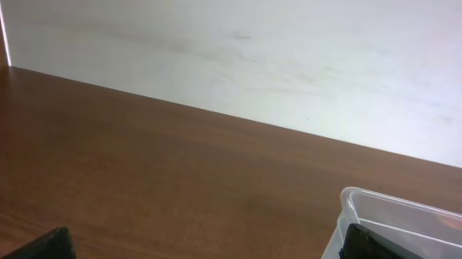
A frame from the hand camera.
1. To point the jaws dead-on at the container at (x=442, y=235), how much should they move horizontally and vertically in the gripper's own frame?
23.2 cm right, 13.3 cm down
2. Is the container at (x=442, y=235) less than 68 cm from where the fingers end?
yep
